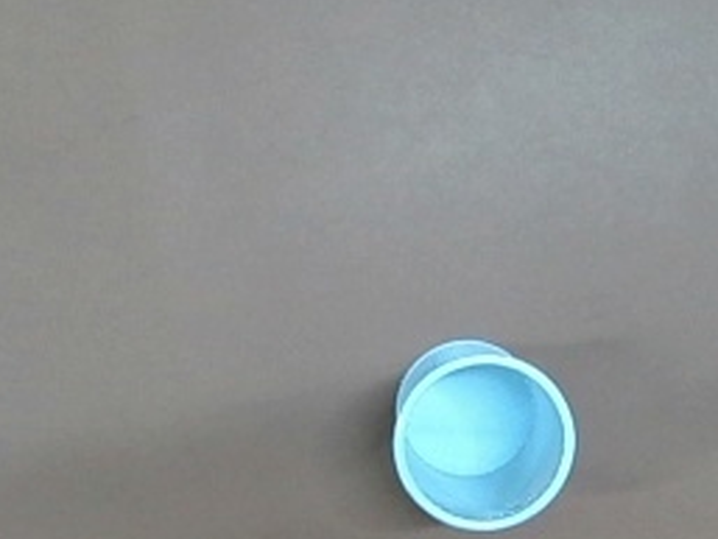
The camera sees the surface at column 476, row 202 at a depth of 0.625 metres.
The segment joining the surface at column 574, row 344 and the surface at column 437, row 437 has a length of 0.095 metres.
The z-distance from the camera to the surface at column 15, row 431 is 0.633 metres.
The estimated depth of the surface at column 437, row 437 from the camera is 0.619 metres.
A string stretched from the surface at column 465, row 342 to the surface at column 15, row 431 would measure 0.270 metres.
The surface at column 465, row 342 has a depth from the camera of 0.625 metres.
